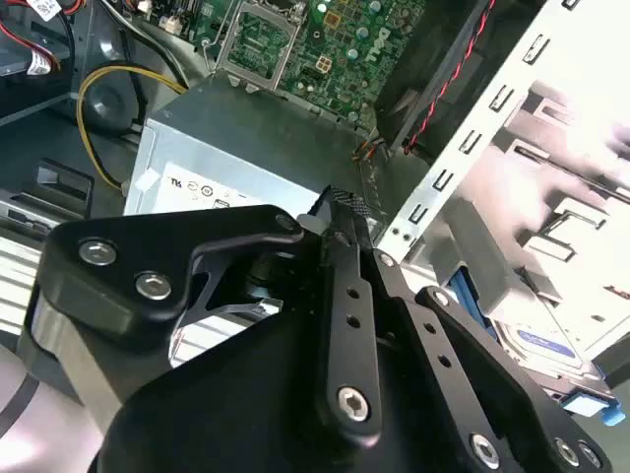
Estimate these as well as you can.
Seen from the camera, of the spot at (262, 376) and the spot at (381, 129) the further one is the spot at (381, 129).
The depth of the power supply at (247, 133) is 24 cm.
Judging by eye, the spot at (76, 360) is 7 cm from the camera.
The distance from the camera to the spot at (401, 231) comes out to 21 cm.
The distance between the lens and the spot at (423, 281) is 44 cm.
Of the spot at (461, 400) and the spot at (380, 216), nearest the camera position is the spot at (461, 400).
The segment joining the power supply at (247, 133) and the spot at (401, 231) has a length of 11 cm.
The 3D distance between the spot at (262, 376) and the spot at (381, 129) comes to 20 cm.
